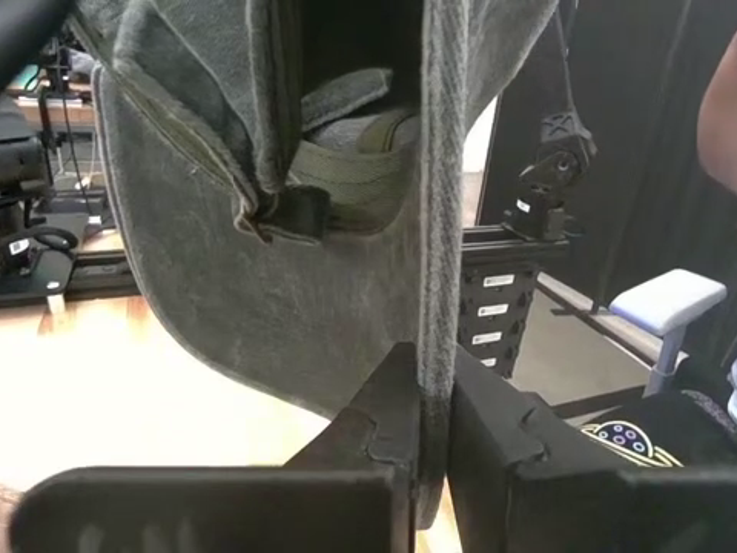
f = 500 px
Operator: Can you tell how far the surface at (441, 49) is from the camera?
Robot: ~6.8 centimetres
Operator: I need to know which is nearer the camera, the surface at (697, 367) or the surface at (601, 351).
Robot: The surface at (697, 367)
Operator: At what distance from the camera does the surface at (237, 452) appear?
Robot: ~31.3 centimetres
